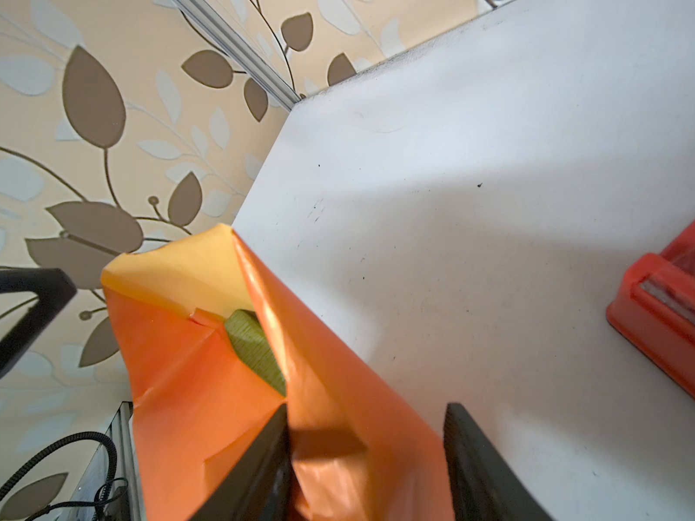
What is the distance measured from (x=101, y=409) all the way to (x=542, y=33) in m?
0.907

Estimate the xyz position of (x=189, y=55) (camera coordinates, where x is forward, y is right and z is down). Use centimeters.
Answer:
(62.2, -32.3, -39.8)

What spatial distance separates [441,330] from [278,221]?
353mm

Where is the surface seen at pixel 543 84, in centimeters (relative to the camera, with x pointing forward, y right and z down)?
(23.6, 17.1, -14.4)

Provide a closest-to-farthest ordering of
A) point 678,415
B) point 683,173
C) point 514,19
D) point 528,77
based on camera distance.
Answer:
point 678,415 → point 683,173 → point 528,77 → point 514,19

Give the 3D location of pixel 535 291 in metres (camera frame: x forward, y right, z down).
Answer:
(0.178, 0.122, 0.019)

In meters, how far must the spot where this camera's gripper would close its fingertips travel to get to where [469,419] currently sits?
0.032

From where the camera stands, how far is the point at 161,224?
639 mm

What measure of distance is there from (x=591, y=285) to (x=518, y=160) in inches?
4.40

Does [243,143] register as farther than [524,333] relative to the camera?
Yes

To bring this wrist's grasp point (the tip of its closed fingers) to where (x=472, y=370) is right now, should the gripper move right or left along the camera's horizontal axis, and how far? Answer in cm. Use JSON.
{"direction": "right", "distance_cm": 7.6}

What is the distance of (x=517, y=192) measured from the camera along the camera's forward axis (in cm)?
21.4

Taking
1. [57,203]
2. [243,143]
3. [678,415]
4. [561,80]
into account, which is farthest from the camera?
[243,143]

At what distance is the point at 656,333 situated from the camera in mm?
107

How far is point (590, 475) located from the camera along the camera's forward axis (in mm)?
131

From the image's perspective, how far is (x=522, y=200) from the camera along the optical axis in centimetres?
20.8

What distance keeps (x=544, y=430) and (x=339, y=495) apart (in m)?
0.133

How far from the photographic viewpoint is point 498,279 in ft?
0.652

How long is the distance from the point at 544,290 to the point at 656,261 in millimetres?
83

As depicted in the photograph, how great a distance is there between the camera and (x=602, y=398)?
13.8 centimetres

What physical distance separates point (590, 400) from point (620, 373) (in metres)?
0.020

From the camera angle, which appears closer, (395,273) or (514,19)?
(395,273)

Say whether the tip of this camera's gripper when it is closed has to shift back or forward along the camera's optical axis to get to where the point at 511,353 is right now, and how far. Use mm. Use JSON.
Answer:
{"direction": "forward", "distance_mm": 79}

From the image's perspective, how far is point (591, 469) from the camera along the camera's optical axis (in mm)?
132

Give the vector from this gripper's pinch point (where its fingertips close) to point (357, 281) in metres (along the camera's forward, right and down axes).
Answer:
(0.205, 0.005, -0.029)

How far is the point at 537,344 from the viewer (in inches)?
6.56

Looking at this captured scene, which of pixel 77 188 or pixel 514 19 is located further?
pixel 77 188
